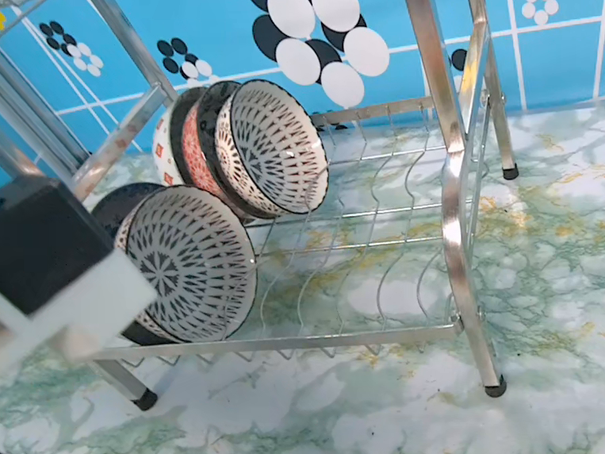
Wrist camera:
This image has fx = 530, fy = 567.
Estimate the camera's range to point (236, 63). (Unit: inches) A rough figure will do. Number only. 29
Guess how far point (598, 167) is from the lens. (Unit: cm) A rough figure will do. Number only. 47
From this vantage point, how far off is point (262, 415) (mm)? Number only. 435
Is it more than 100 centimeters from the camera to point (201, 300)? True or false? False.
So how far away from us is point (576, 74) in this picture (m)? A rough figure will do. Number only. 0.56
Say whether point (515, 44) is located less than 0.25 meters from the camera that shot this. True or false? False.
